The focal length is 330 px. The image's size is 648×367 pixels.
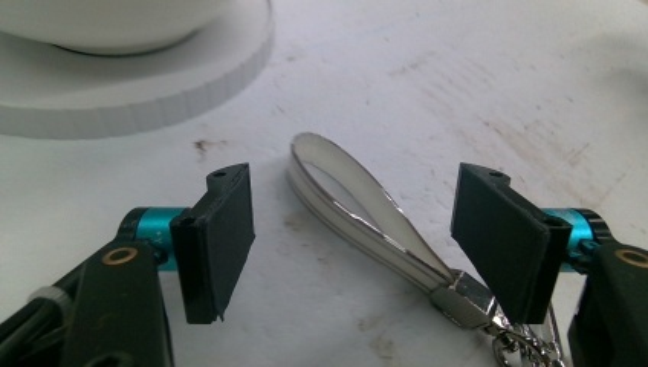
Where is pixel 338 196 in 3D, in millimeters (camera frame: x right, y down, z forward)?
(6, 5, 136)

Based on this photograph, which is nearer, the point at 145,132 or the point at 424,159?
the point at 145,132

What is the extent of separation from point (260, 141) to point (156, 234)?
0.078 meters

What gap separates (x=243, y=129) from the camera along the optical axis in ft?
0.481

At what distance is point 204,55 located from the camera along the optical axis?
150 millimetres

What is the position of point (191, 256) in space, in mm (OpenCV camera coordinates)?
(-27, 15, 67)

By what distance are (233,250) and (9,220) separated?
0.274 ft

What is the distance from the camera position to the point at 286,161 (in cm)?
14.1

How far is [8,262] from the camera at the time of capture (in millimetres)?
99

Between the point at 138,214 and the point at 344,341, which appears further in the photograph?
the point at 344,341

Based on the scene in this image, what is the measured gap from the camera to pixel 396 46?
0.688ft

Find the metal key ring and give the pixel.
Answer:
[521,344]

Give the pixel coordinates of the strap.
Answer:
(359,208)

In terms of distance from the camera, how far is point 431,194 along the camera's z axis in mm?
146

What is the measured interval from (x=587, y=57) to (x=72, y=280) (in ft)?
1.103

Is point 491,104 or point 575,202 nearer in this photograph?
point 575,202

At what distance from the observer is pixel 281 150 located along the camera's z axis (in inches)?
5.67

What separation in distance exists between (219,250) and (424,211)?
0.093 metres

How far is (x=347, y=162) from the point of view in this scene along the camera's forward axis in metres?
0.145
